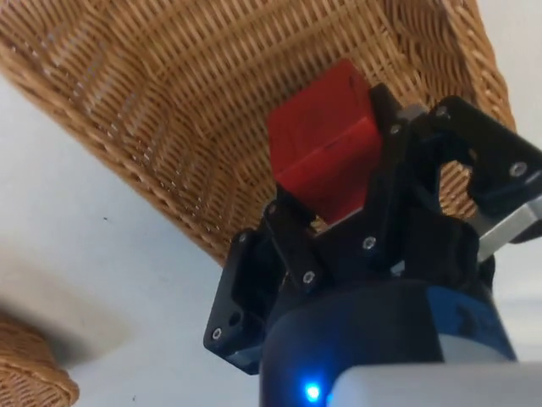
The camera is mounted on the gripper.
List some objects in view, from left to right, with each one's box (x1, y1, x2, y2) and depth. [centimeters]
- brown wicker basket: [0, 0, 514, 261]; 31.6 cm
- brown wicker basket: [0, 315, 79, 407]; 43.3 cm

